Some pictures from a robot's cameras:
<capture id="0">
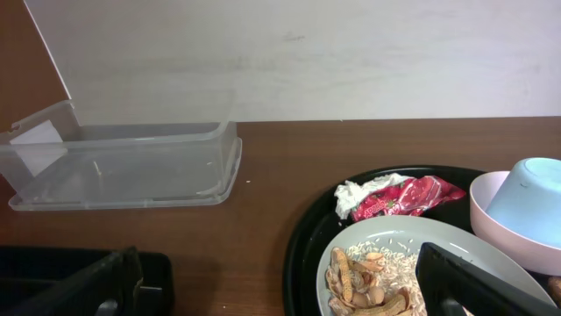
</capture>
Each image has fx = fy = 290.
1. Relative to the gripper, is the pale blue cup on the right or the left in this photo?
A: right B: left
A
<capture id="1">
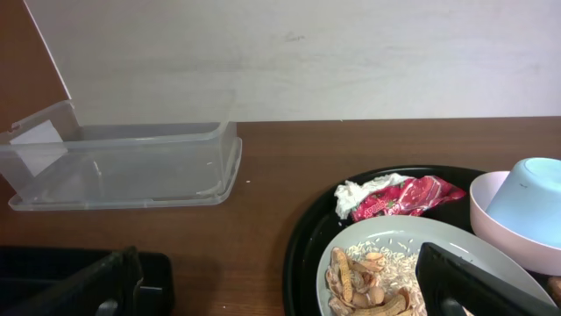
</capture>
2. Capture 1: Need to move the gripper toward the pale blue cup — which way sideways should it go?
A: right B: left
A
